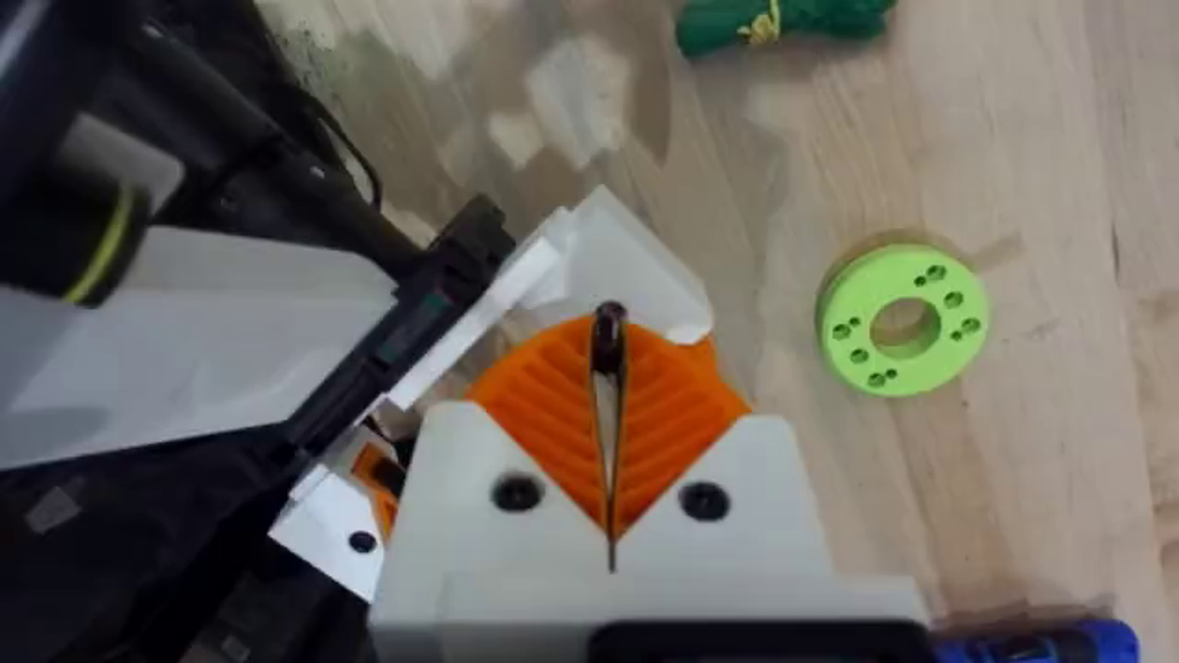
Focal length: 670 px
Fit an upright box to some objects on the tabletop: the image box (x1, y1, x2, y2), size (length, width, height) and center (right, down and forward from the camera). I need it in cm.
lime green ring: [818, 245, 989, 398], [9.1, 8.7, 2.2], [17.6, -0.8, 38.6] cm

